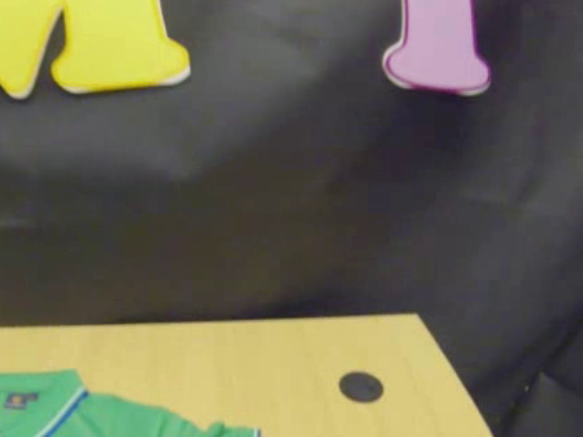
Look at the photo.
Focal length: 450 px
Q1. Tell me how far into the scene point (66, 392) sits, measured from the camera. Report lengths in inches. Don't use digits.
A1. sixteen inches

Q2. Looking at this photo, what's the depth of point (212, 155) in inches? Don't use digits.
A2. nineteen inches

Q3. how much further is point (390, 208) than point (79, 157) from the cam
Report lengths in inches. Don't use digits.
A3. four inches

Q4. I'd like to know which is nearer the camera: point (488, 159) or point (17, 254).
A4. point (17, 254)

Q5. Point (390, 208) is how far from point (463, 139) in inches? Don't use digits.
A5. six inches

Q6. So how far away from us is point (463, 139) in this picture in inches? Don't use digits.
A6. twenty-one inches

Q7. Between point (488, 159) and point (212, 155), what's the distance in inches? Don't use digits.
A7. fourteen inches

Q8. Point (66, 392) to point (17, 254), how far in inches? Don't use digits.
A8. eight inches

